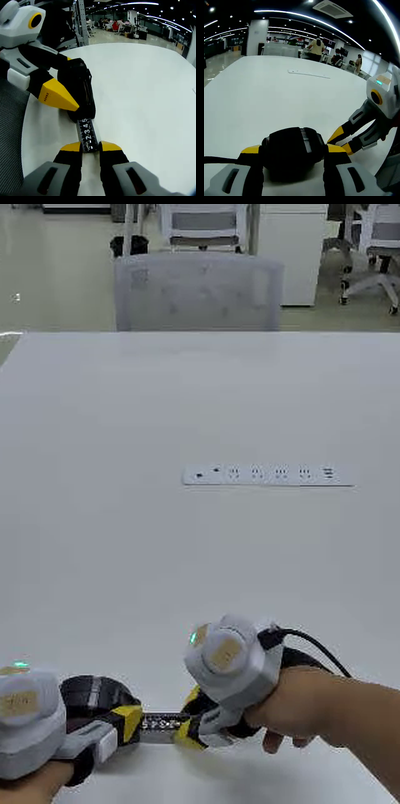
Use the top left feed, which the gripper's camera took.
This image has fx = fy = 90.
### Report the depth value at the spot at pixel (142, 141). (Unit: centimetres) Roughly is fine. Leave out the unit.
12

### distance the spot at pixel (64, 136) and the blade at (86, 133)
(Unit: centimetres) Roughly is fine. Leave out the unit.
4

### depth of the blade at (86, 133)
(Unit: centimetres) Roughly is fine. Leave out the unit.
12

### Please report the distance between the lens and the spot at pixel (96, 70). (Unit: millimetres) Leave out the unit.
244

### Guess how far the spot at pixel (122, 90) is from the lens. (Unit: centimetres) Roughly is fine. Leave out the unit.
19

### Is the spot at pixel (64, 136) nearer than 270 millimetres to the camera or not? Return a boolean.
True

